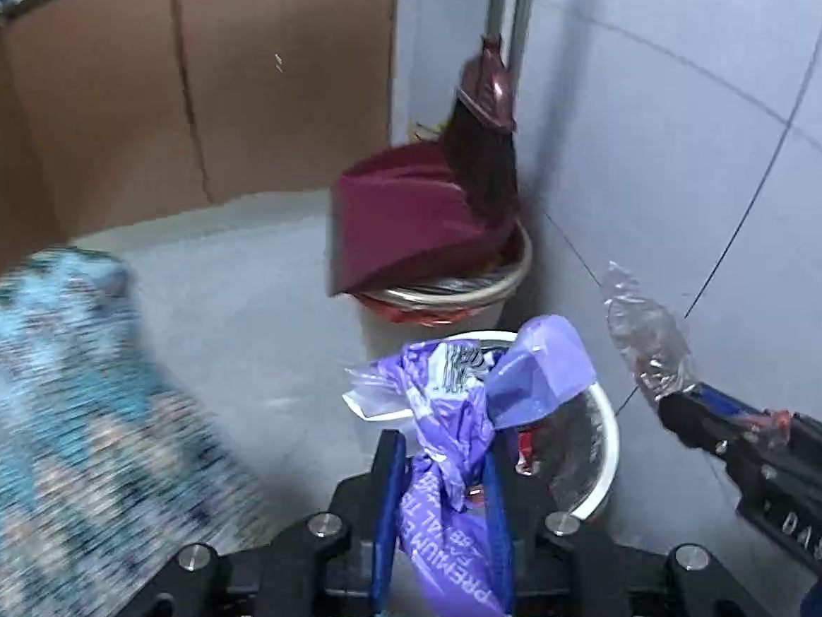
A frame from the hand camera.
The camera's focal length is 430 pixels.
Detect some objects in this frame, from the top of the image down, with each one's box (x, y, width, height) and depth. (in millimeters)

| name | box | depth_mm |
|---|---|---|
| maroon dustpan | [330, 142, 185, 153] | 583 |
| white trash bin | [355, 224, 177, 135] | 527 |

